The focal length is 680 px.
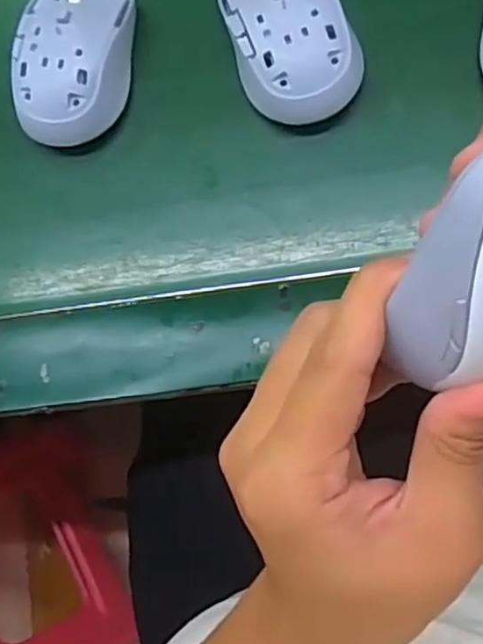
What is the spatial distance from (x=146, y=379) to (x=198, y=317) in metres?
0.044

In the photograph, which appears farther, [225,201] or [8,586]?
[8,586]

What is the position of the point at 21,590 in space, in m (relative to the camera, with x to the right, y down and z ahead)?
(-0.373, 0.455, 1.134)

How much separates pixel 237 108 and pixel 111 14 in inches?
3.25

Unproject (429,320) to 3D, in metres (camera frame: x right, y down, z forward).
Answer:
(0.049, 0.000, 0.175)

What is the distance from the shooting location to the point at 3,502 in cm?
106.6

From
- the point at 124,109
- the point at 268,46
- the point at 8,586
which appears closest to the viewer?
the point at 268,46

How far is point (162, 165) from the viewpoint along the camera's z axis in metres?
0.387

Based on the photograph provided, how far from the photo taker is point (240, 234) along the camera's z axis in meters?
0.374

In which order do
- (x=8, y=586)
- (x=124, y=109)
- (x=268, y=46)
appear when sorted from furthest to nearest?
(x=8, y=586)
(x=124, y=109)
(x=268, y=46)

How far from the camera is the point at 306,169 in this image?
1.214ft

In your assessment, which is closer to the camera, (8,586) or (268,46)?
(268,46)

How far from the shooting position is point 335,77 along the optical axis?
1.154 feet

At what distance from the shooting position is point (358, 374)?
0.614ft

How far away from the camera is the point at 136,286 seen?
37.6 cm

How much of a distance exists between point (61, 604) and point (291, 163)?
3.334 ft

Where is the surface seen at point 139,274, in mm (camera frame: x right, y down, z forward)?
(-57, -26, 378)

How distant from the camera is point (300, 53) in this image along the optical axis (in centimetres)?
34.9

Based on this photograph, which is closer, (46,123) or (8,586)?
(46,123)

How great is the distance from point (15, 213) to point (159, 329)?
115mm

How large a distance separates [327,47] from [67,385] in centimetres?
22.4

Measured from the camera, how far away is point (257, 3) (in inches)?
14.08

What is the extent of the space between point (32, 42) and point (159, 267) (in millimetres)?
135
